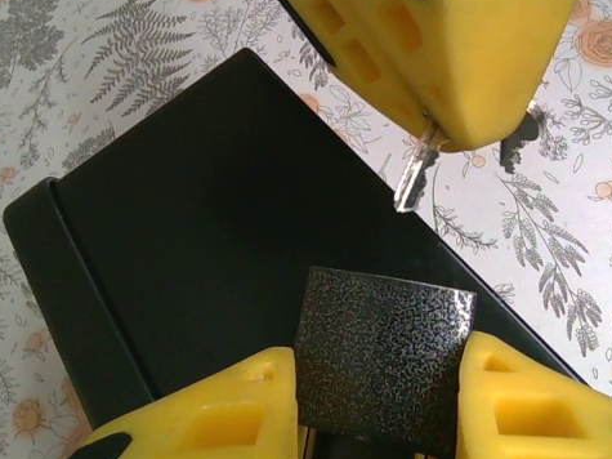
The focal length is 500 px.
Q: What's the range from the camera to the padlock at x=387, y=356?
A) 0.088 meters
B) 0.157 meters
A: A
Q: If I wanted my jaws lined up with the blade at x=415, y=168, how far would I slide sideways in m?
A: Right 0.008 meters
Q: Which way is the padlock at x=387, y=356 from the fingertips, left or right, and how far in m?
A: Right 0.002 meters
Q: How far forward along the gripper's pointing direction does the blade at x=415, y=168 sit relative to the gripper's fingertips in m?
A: 0.019 meters
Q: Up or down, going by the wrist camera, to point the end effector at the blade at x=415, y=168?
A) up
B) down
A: A
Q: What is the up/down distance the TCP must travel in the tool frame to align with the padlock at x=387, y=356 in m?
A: Up 0.007 meters
